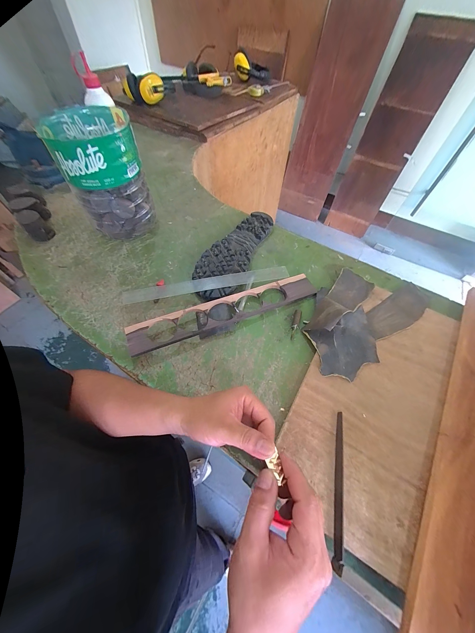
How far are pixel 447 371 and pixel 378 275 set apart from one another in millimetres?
217

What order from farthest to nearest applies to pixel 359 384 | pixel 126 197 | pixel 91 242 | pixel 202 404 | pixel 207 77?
pixel 207 77 → pixel 91 242 → pixel 126 197 → pixel 359 384 → pixel 202 404

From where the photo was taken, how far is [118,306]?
40.9 cm

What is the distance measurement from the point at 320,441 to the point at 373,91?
96.31 inches

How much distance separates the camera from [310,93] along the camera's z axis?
70.93 inches

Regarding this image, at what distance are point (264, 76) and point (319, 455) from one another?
1.62 m

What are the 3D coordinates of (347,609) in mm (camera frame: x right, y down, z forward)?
(427, 1143, 885)

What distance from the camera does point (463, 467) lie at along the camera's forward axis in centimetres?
27.3

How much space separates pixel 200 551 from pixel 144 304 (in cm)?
57.5

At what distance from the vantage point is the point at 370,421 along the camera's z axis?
1.022ft

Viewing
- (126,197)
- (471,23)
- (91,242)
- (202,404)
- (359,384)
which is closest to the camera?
(202,404)

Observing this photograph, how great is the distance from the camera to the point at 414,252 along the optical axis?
2.06m

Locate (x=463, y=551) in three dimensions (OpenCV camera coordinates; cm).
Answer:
(23.2, 24.1, 23.3)

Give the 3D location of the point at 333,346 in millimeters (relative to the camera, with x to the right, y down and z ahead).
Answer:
(155, 48, 366)

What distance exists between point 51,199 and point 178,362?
55.5cm

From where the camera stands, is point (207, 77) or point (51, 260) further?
point (207, 77)

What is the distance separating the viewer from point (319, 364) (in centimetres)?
35.2

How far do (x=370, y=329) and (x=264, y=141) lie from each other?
1.16 metres

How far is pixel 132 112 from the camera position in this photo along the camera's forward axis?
0.83m

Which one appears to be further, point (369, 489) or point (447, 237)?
point (447, 237)

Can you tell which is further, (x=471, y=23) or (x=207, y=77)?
(x=471, y=23)

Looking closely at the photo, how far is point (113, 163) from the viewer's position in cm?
37.7

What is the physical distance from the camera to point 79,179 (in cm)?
37.6
